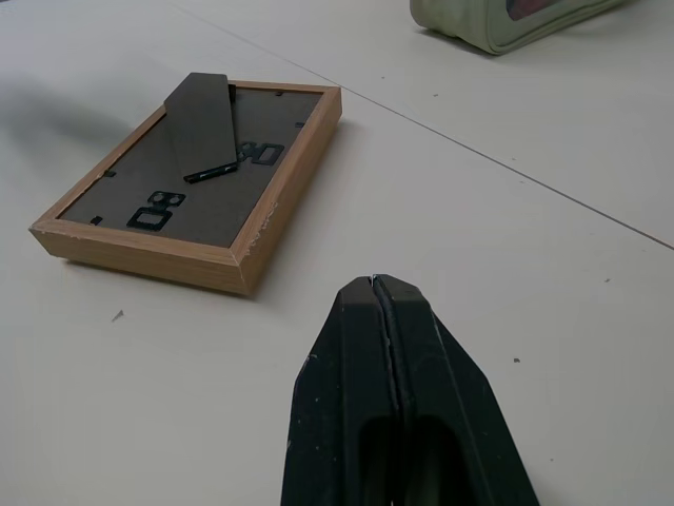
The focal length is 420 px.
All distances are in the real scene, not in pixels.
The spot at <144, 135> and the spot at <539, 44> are 33.3 cm apart.
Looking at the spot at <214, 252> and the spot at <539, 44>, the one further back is the spot at <539, 44>.
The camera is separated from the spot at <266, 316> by 19.2 cm.
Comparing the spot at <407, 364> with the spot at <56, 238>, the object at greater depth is the spot at <56, 238>.
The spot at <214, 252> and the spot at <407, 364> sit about 14.1 cm from each other.
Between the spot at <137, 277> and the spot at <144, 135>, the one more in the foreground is the spot at <137, 277>.
